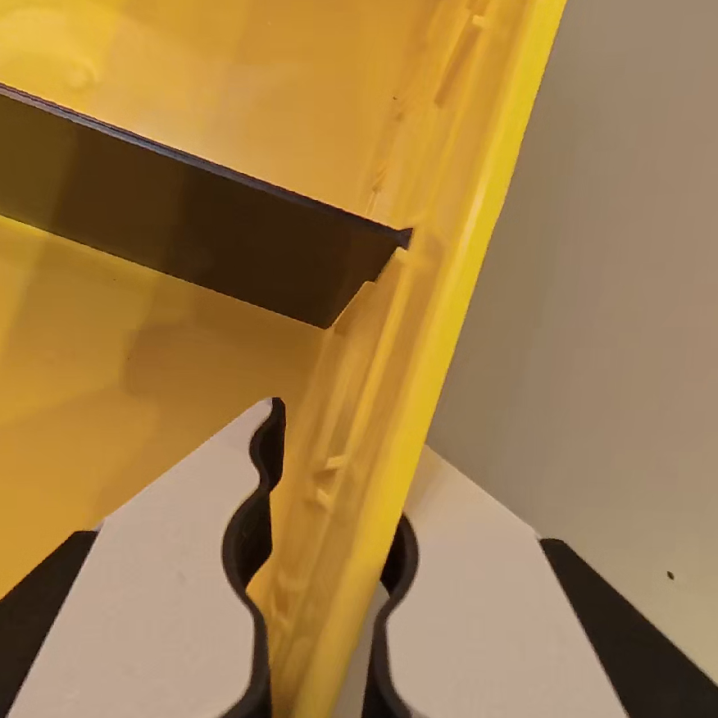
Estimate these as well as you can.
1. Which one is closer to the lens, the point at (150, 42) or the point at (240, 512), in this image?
the point at (240, 512)
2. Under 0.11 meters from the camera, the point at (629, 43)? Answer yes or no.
no
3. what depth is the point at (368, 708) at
0.073 meters
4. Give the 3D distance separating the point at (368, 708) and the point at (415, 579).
0.018 meters
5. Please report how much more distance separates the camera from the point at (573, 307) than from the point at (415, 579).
0.125 meters
